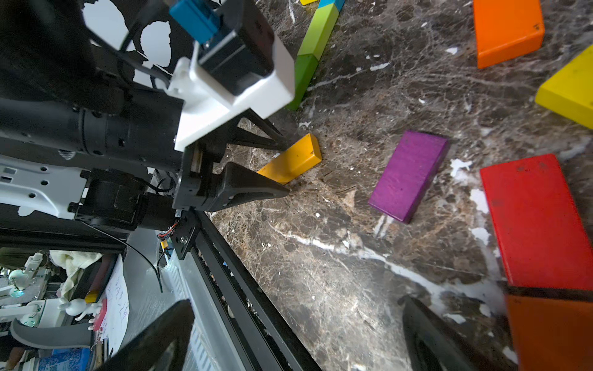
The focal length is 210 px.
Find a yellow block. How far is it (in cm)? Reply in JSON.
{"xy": [301, 156], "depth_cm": 21.9}
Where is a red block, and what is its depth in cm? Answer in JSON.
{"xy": [538, 218], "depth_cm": 10.2}
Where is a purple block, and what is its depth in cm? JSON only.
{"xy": [421, 151], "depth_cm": 14.4}
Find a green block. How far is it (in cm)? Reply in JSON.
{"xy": [324, 19], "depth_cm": 25.2}
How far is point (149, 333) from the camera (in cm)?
7.2
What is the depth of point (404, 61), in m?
0.185
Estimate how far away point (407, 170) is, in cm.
14.7
